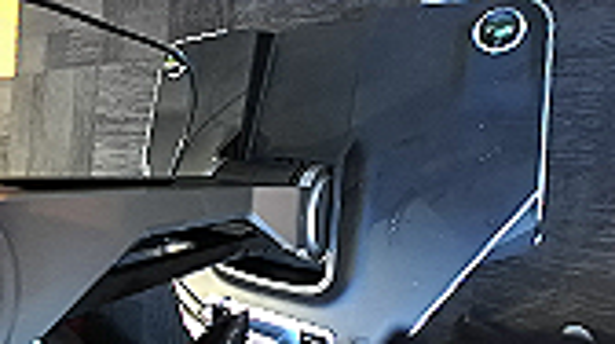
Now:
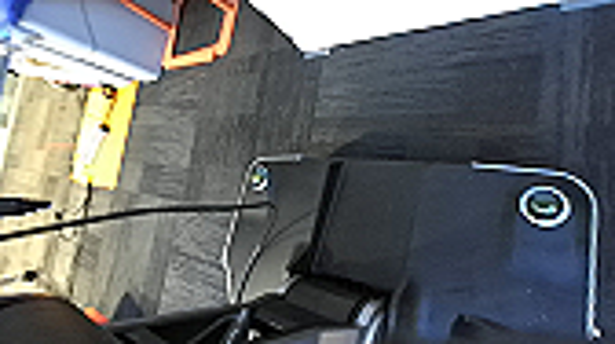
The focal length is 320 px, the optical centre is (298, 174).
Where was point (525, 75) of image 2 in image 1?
out of view
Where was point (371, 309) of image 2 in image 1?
[312, 172]
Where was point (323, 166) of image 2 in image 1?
[251, 39]
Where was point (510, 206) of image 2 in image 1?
[462, 40]
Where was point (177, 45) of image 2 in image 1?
out of view
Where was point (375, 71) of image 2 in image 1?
out of view
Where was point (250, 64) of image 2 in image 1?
out of view
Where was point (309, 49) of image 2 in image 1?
out of view
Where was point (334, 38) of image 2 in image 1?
out of view
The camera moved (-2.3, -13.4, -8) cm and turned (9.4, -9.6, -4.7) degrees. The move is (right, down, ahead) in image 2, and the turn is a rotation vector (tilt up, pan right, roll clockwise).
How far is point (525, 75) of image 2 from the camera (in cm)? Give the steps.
In image 1: out of view, so can't triangulate
Estimated depth ≈ 72.4 cm
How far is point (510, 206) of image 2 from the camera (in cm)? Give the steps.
In image 1: (462, 40)
Lens distortion: small
With the camera's turn undone = (462, 40) rotated by (-9.4, 9.6, 4.7) degrees = (535, 104)
Shift in y = 104 - 206 = -102 px
Pixels from centre = 104 - 174 = -70 px
Depth = (focal length × move down - pixels from centre × move ahead) / shift = (320 × (-13.4) - (-70) × (-8)) / (-102) = (-4288 - 560) / (-102) = -4848 / (-102) = 47.5 cm
